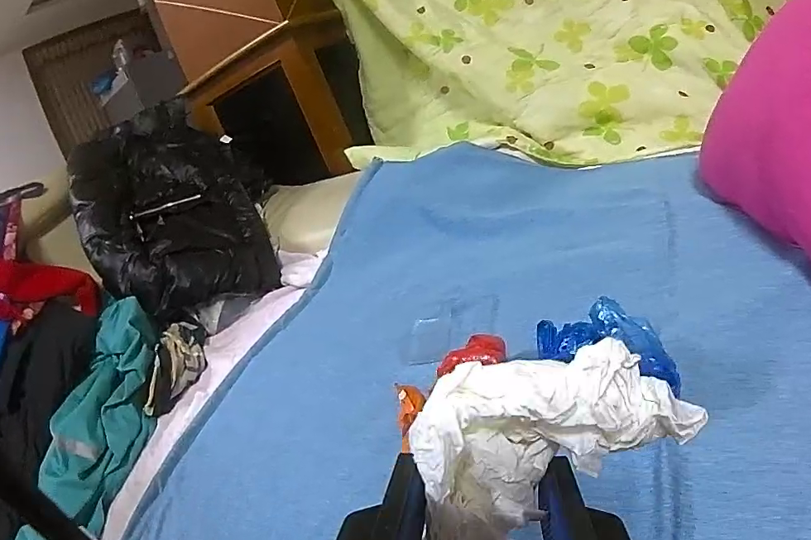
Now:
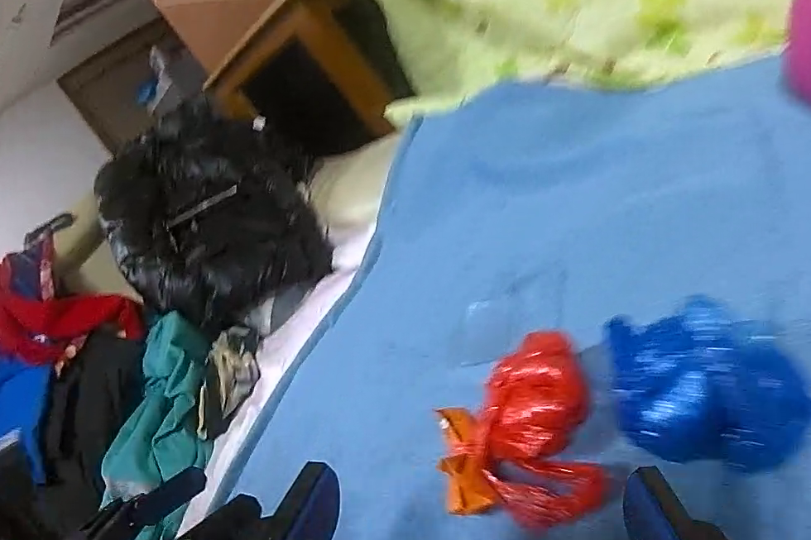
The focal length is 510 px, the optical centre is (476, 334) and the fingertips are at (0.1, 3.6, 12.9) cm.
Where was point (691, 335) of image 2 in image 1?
[597, 328]
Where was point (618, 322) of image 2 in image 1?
[543, 324]
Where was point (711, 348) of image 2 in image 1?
[610, 338]
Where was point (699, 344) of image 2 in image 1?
[603, 335]
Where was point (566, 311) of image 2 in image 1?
[496, 329]
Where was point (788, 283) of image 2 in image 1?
[668, 318]
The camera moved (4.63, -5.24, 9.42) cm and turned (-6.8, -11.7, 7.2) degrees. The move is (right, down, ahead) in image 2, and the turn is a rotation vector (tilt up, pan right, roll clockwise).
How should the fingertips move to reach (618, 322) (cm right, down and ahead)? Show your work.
Match in image 1: (543, 324)
Lens distortion: small
Corrected for the turn = (543, 324) rotated by (6.8, 11.7, -7.2) degrees = (649, 245)
Disparity in y = 245 − 322 = -77 px
Pixels from centre = 245 − 334 = -89 px
Depth = (focal length × move down − pixels from centre × move ahead) / disparity = (510 × (-5.24) − (-89) × 9.42) / (-77) = (-2672.4 − (-838.38)) / (-77) = -1834.02 / (-77) = 23.8 cm
Right of the camera ≈ 6.8 cm
Down from the camera ≈ -0.6 cm
From the fingertips = (right, down, depth) − fingertips = (6.8, -0.6, 23.8) − (0.1, 3.6, 12.9) = (6.7, -4.2, 10.9) cm
Between the fingers? no
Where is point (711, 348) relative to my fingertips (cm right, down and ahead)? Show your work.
Match in image 1: (610, 338)
Lens distortion: significant, but it mostly cancels in the depth
Corrected for the turn = (610, 338) rotated by (6.8, 11.7, -7.2) degrees = (726, 250)
Disparity in y = 250 − 348 = -98 px
Pixels from centre = 250 − 334 = -84 px
Depth = (focal length × move down − pixels from centre × move ahead) / disparity = (510 × (-5.24) − (-84) × 9.42) / (-98) = (-2672.4 − (-791.28)) / (-98) = -1881.12 / (-98) = 19.2 cm
Right of the camera ≈ 9.6 cm
Down from the camera ≈ 0.6 cm
From the fingertips = (right, down, depth) − fingertips = (9.6, 0.6, 19.2) − (0.1, 3.6, 12.9) = (9.5, -3.0, 6.3) cm
Between the fingers? no
